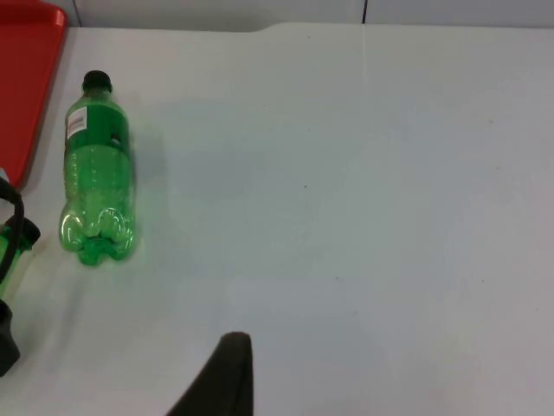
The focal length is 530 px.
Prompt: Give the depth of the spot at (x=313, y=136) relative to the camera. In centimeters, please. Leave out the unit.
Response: 57.9

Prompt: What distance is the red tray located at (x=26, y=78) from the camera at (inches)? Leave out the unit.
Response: 25.2

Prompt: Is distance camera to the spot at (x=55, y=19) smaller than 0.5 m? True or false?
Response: False

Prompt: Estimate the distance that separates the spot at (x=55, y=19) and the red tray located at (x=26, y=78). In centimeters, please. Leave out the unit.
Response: 11.9

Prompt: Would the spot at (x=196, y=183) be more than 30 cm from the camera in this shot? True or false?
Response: True

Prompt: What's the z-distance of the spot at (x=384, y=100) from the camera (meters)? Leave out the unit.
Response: 0.621

